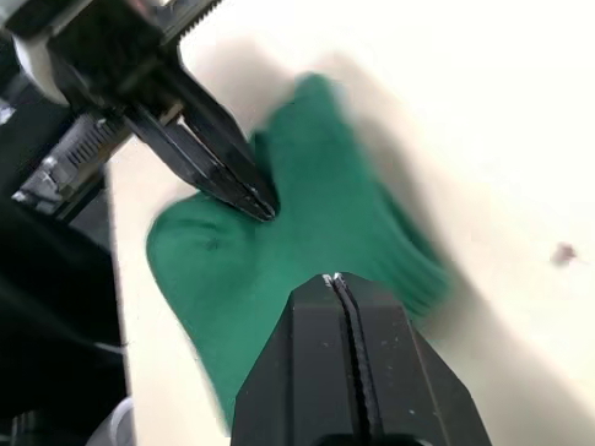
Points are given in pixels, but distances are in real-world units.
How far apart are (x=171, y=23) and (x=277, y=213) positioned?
3.26 inches

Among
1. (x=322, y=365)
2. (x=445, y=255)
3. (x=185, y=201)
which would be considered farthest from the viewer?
(x=185, y=201)

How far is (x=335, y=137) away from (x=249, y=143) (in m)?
0.048

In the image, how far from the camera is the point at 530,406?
0.369 feet

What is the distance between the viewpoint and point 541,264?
12.7cm

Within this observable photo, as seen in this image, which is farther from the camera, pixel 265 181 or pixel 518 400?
pixel 265 181

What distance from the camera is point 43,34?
0.161m

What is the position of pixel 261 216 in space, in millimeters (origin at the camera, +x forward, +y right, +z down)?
(174, -13, -2)

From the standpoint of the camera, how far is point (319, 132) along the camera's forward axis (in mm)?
170

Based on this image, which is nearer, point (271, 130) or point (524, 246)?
point (524, 246)

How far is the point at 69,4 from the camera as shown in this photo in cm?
15.7

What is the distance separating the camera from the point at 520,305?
125mm

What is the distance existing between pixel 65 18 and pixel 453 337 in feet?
0.531

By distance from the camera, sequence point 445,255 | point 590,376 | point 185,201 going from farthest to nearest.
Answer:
point 185,201
point 445,255
point 590,376

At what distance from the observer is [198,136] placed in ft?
0.602

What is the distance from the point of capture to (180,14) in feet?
0.593

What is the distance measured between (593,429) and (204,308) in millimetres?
118

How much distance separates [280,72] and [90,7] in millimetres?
90

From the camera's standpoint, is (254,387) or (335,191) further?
(335,191)

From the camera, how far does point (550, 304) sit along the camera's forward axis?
12.1cm

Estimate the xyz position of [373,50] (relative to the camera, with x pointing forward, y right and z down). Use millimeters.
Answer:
(201, 32, -72)

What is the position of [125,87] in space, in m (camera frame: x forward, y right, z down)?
(0.180, -0.065, -0.051)

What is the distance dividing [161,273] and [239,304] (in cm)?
3.4
